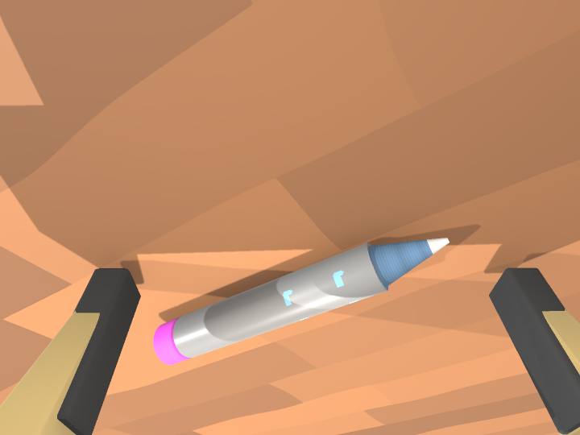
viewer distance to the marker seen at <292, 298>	98 mm
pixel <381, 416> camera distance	206 mm
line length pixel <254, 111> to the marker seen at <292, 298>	51 mm
